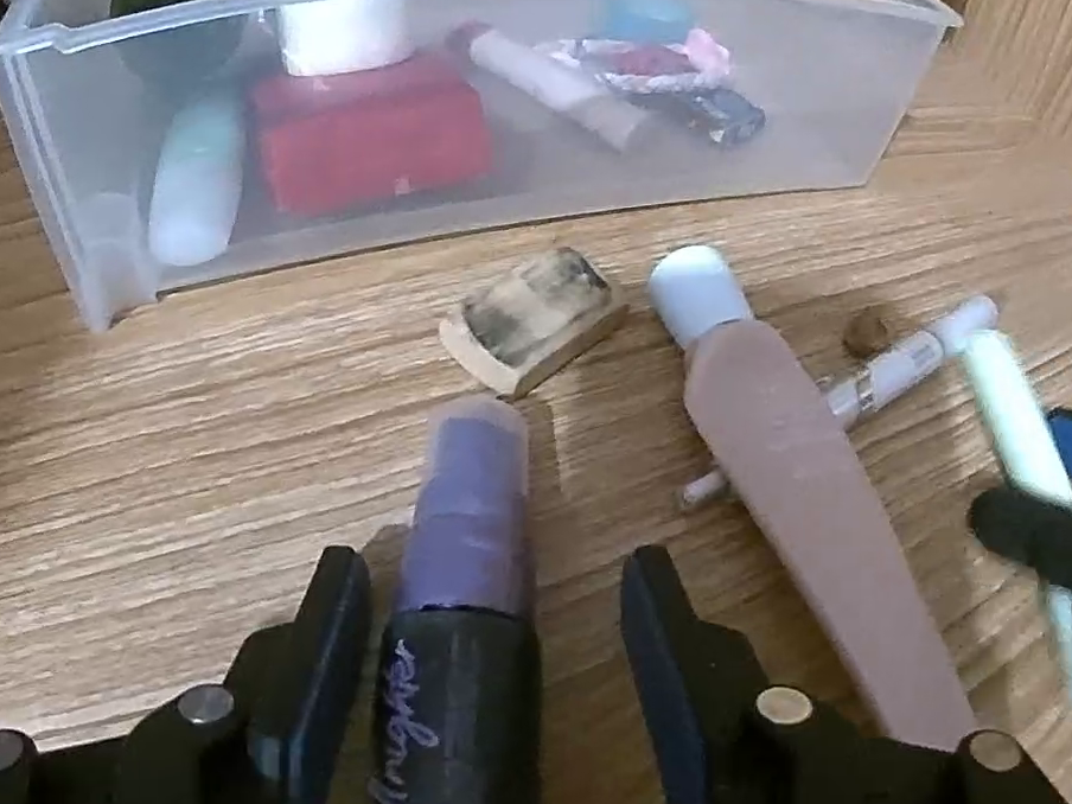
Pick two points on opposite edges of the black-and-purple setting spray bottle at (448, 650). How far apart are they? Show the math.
Real size ≈ 2.4 cm
Opposite edges: (382, 646), (541, 657)
Size in pixels = √((541 - 382)² + (657 - 646)²) = 159 px
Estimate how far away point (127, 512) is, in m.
0.132
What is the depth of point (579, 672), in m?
0.123
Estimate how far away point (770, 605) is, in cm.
13.3
